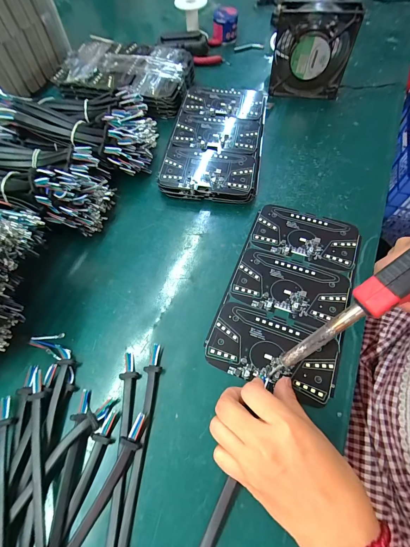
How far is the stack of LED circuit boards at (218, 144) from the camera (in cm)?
43.0
